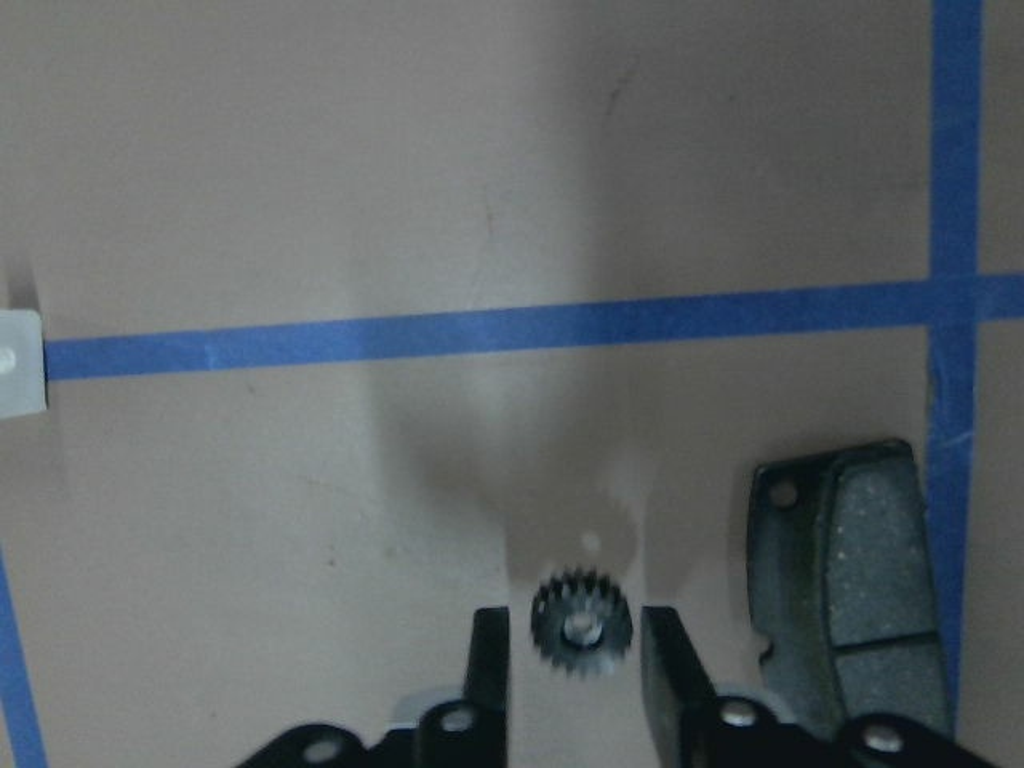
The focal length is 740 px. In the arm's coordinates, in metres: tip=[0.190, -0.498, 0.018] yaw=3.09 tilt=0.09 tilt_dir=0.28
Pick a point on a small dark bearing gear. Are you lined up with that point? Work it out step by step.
Small dark bearing gear: pixel (581, 624)
Going straight down, the gripper lands at: (574, 616)
Error right in the image: about 0.002 m
Error up in the image: about -0.003 m
Image right, in the arm's axes = (cos(yaw), sin(yaw)) = (cos(3.09), sin(3.09)) = (-0.999, 0.052)
Image up, in the arm's axes = (-sin(yaw), cos(yaw)) = (-0.052, -0.999)
Move = error right * image right + error up * image up = 0.002 * (-0.999, 0.052) + (-0.003) * (-0.052, -0.999) = (-0.002, 0.003) m
Goal = tip + move = (0.190, -0.498) + (-0.002, 0.003) = (0.188, -0.495) m
Length of the move = sqrt((-0.002)^2 + 0.003^2) = 0.004 m
Lined up (within 0.02 m)? 0.004 < 0.02, so yes
